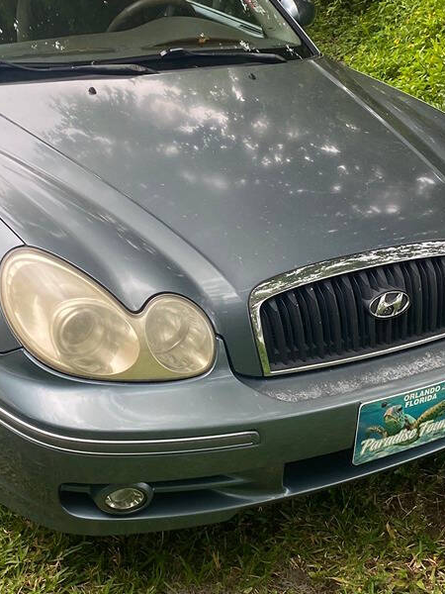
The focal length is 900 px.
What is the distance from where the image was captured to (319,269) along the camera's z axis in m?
2.12

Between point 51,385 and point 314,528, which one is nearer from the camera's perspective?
point 51,385

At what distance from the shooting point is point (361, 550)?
7.97 ft

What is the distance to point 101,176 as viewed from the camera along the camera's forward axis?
2.27 metres

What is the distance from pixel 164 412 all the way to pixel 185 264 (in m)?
0.35

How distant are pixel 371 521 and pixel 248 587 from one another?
422mm

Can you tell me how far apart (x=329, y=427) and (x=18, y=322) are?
736 mm

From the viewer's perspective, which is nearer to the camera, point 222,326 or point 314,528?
point 222,326

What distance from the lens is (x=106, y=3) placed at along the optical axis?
3.06 m

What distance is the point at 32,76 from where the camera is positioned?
270cm

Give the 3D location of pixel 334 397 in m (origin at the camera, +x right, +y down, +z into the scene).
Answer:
(0.25, 0.23, 2.07)

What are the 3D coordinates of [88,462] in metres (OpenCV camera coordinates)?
(-0.29, 0.35, 1.93)

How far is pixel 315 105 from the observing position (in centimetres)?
281

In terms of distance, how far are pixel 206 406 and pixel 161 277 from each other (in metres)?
0.30

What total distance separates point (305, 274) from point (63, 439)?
663 millimetres

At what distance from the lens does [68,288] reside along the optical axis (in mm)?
1986

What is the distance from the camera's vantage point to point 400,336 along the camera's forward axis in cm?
224

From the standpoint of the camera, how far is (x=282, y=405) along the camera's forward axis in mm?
2013

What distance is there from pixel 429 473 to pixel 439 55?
3278mm

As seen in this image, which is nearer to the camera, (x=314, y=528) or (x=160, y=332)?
(x=160, y=332)

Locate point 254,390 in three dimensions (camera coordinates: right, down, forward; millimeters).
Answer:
(70, 207, 2026)
